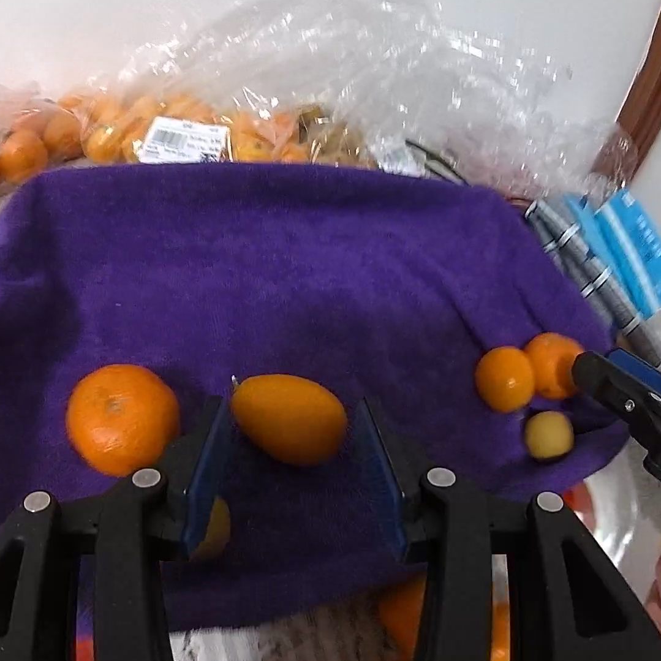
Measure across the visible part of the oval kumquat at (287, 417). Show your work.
Physical size ≈ 3.1 cm
Opposite edges: (274, 458), (301, 377)
Size in pixels = √((301 - 274)² + (458 - 377)²) = 85 px
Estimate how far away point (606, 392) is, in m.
0.123
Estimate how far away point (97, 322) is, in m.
0.158
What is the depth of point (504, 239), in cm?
24.5
